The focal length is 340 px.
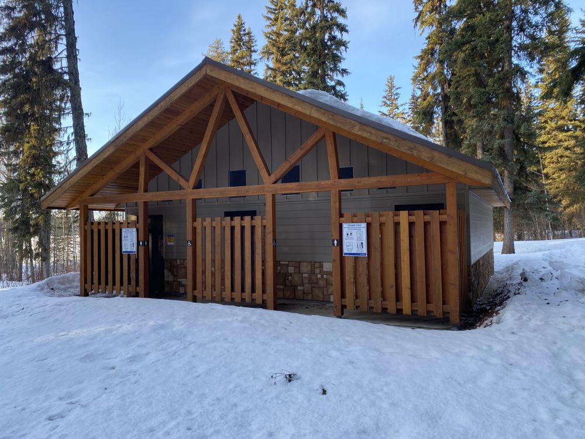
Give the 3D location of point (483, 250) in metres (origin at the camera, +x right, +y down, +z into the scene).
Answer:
(5.64, 0.92, 10.03)

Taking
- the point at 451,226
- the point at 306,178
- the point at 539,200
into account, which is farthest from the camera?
the point at 539,200

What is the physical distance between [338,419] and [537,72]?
20.4 m

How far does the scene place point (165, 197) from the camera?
7.76 metres

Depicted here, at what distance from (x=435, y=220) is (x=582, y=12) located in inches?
1126

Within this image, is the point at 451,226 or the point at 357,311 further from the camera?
the point at 357,311

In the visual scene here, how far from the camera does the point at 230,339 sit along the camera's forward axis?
462 cm

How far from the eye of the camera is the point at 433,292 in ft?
18.4

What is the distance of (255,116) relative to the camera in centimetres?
908

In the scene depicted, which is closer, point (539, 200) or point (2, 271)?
point (539, 200)

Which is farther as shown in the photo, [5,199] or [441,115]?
[441,115]

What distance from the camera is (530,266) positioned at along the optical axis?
39.0 ft

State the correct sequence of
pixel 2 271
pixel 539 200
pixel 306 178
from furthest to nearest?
1. pixel 2 271
2. pixel 539 200
3. pixel 306 178

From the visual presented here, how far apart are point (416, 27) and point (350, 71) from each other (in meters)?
5.28

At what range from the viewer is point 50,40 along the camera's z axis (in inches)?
549

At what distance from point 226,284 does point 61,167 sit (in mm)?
14233

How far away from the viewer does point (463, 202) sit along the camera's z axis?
23.3 ft

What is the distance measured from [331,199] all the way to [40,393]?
488 cm

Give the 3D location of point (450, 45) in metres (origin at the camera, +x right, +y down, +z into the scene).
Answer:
(8.07, -8.91, 17.41)

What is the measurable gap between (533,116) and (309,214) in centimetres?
1467

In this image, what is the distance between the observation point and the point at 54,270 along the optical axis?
21.6 metres

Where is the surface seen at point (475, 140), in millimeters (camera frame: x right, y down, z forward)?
(9396, -4044, 17469)

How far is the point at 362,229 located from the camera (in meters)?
6.06
